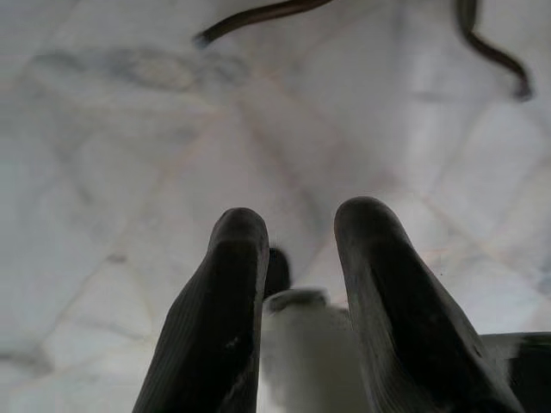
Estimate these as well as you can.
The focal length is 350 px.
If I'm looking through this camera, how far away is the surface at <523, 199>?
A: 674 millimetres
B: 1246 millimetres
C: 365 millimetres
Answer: A
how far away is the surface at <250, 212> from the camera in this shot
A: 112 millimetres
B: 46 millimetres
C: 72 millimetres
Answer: A
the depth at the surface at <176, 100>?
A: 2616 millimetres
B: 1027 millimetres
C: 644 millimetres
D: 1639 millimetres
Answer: C
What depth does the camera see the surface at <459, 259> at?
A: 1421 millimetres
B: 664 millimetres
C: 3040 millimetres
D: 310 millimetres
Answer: B
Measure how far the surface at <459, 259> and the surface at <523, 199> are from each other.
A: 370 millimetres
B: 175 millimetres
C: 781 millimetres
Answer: B
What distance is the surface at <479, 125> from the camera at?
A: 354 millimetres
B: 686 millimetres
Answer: B
